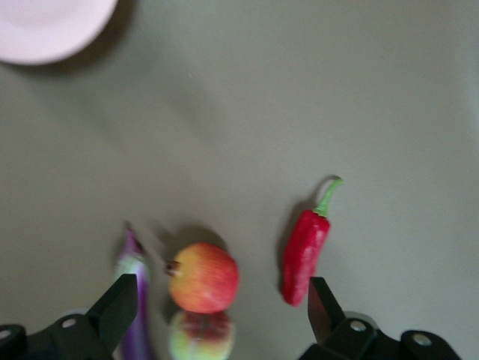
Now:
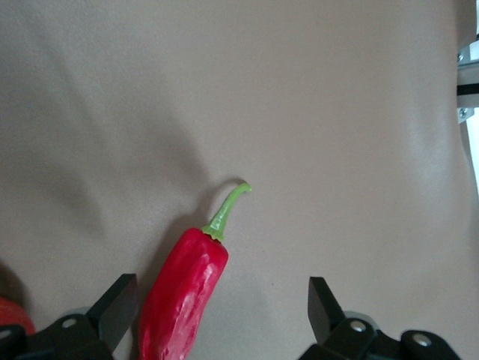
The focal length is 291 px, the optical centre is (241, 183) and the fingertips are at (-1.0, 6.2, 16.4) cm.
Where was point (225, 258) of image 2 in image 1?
[328, 226]
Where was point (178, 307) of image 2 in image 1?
[302, 254]
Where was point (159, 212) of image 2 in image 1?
[286, 201]
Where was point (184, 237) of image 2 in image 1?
[302, 215]
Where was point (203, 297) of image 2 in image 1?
[317, 249]
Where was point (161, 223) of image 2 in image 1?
[288, 207]
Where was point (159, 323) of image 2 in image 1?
[294, 262]
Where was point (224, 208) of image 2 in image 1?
[325, 196]
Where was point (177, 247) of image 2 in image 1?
[298, 221]
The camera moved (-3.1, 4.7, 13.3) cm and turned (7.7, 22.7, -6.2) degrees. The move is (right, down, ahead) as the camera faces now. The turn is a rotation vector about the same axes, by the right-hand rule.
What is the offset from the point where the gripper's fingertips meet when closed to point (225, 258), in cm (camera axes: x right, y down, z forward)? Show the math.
Same point in image 1: (328, 226)
Lens distortion: small
Without the rotation = (328, 226) rotated by (-7.7, -22.7, 6.2) degrees = (204, 268)
Disparity in x = 204 - 225 = -21 px
Pixels from centre = 204 - 241 = -37 px
Depth = (focal length * move right - pixels from centre * move ahead) / disparity = (291 * (-3.1) - (-37) * 13.3) / (-21) = (-902.1 - (-492.1)) / (-21) = -410 / (-21) = 19.5 cm
Right of the camera = (x - centre x) * depth / focal length = (225 - 241) * 19.5 / 291 = -1.1 cm
Down from the camera = (y - centre y) * depth / focal length = (258 - 183) * 19.5 / 291 = 5.0 cm
Offset = (right, down, depth) - fingertips = (-1.1, 5.0, 19.5) - (-1.0, 6.2, 16.4) = (-0.1, -1.2, 3.1) cm
Between the fingers? no
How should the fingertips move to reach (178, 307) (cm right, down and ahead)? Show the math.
Same point in image 1: (302, 254)
Lens distortion: small
Without the rotation = (302, 254) rotated by (-7.7, -22.7, 6.2) degrees = (175, 298)
Disparity in y = 298 - 307 = -9 px, too small to triangulate
Depth by eye ≈ 17.9 cm
Right of the camera = (x - centre x) * depth / focal length = (178 - 241) * 17.9 / 291 = -3.9 cm
Down from the camera = (y - centre y) * depth / focal length = (307 - 183) * 17.9 / 291 = 7.6 cm
Offset = (right, down, depth) - fingertips = (-3.9, 7.6, 17.9) - (-1.0, 6.2, 16.4) = (-2.9, 1.4, 1.5) cm
Between the fingers? maybe
